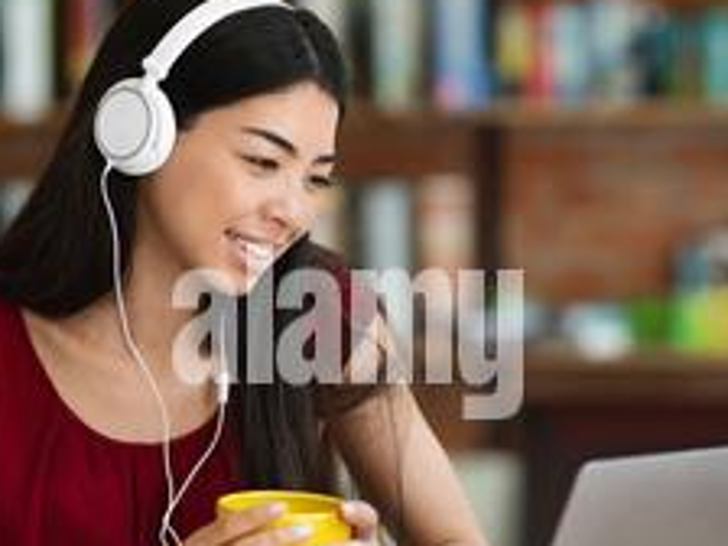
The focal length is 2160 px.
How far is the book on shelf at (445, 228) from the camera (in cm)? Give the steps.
Edges: (445, 172), (445, 270)
True size ≈ 18.1 cm
Size in the image = 270 − 172 = 98 px
Distance = focal length × true size / size in the image = 2160 × 18.1 / 98 = 398.9 cm
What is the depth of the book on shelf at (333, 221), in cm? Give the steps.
Edges: (343, 184), (327, 248)
True size ≈ 12.4 cm
Size in the image = √((343 − 327)² + (248 − 184)²) = 66 px
Distance = focal length × true size / size in the image = 2160 × 12.4 / 66 = 405.8 cm
